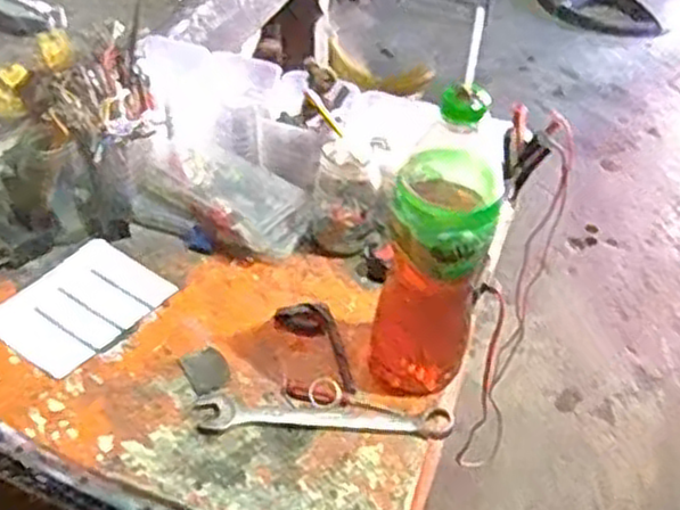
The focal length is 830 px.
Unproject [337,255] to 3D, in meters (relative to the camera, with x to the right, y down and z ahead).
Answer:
(-0.002, 0.001, 0.817)

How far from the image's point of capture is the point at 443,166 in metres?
0.610

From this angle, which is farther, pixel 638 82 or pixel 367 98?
pixel 638 82

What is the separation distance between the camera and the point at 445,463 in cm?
122.9

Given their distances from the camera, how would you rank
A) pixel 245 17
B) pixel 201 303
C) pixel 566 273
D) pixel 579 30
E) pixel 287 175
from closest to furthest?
pixel 201 303 → pixel 287 175 → pixel 245 17 → pixel 566 273 → pixel 579 30

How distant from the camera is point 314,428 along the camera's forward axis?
2.173 feet

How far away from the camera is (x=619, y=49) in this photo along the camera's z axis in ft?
7.029

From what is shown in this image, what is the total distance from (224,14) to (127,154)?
38.3 centimetres

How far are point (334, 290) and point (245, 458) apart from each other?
0.208 metres

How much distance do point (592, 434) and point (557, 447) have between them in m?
0.058

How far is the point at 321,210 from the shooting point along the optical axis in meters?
0.804

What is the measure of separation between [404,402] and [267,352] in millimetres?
127

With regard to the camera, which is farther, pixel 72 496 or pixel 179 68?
pixel 179 68

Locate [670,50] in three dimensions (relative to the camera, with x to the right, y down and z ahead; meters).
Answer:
(0.851, -0.527, 2.148)

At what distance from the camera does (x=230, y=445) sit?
65.1 cm

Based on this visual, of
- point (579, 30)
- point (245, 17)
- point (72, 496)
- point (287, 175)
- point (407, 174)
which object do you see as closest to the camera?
point (72, 496)

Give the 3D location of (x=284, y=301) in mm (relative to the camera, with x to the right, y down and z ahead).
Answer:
(-52, 43, 765)

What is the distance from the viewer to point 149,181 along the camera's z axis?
832 millimetres

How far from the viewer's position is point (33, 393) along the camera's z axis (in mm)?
674

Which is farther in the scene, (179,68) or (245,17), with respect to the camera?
(245,17)

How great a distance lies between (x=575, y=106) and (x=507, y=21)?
1.278 feet

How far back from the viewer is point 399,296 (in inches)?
26.10

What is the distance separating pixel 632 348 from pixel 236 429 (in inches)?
36.39
